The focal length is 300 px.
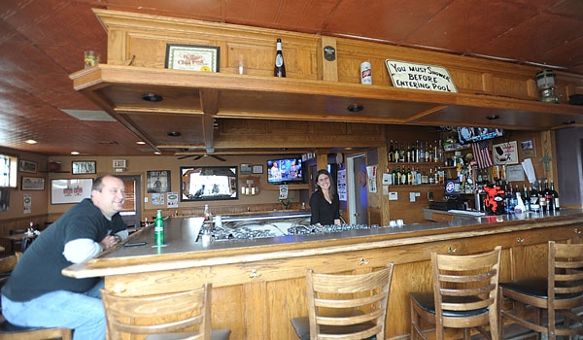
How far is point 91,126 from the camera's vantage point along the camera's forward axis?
438 cm

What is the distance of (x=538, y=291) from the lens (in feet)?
6.85

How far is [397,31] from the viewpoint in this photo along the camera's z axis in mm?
2217

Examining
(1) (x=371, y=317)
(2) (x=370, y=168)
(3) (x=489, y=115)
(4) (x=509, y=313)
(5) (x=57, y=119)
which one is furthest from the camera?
(2) (x=370, y=168)

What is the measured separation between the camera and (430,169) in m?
5.17

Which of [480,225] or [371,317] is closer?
[371,317]

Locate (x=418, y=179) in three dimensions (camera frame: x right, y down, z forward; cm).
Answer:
(216, 16, 503)

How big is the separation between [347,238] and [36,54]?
8.73ft

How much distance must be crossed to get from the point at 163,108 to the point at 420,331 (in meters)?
2.48

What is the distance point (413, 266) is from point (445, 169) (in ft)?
11.4

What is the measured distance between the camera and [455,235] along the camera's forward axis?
2.34 meters

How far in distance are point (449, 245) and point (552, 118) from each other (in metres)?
2.12

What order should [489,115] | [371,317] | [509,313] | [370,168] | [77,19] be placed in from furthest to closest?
[370,168]
[489,115]
[509,313]
[77,19]
[371,317]

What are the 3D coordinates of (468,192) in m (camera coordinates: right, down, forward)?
(2.75, 0.35, 4.58)

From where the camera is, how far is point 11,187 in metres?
6.04

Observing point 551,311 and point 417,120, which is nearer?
point 551,311

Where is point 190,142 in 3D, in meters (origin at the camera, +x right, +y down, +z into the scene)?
(-1.33, -0.37, 3.91)

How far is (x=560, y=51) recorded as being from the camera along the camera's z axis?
105 inches

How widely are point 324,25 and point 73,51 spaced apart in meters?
1.83

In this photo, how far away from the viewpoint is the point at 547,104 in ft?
9.77

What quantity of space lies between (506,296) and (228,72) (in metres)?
2.68

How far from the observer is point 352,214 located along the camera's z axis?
598 cm

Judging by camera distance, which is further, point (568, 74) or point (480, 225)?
point (568, 74)
